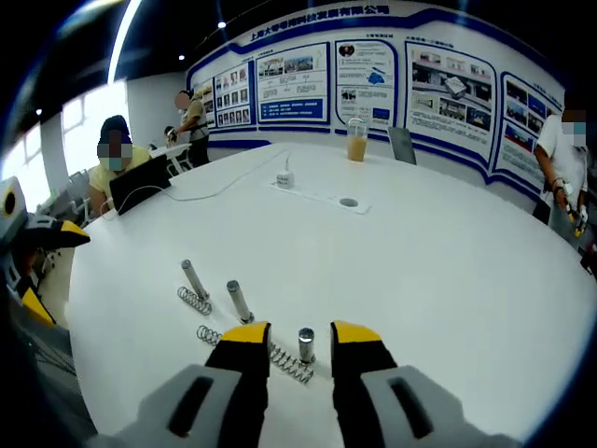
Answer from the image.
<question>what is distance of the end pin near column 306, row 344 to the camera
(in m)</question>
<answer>Roughly 0.122 metres.</answer>
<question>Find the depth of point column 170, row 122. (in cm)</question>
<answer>It's about 326.1 centimetres away.</answer>
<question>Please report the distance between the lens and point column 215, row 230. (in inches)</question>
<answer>Looks like 13.3 inches.</answer>
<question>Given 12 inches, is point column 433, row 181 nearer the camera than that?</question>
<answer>No</answer>
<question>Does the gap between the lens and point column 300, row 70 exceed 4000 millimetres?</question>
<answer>No</answer>
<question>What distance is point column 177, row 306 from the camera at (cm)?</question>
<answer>It's roughly 19.6 centimetres from the lens.</answer>
